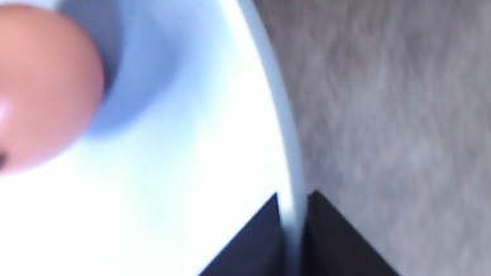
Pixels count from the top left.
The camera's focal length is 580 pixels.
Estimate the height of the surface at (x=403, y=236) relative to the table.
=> 0.0 inches.
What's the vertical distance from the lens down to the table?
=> 8.4 inches.
